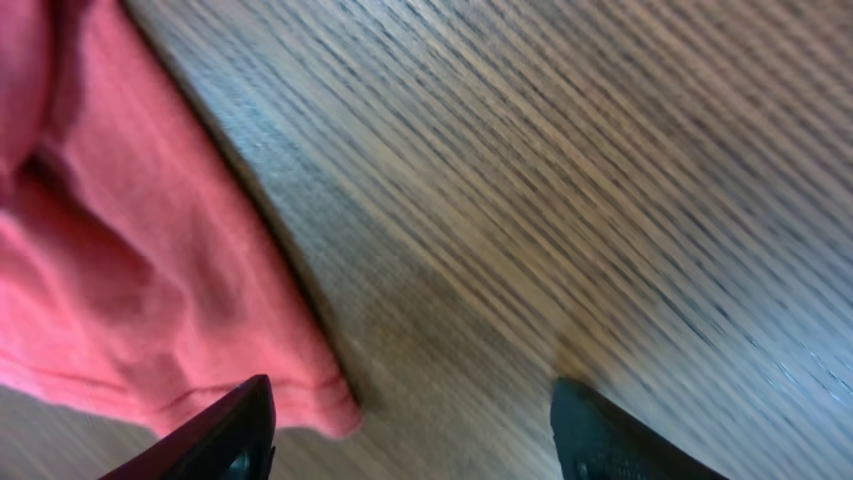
the red cloth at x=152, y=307 side-to-side offset from the gripper axis - Left 0.08 metres.
forward reach from the fingertips to the red cloth - 0.04 metres.
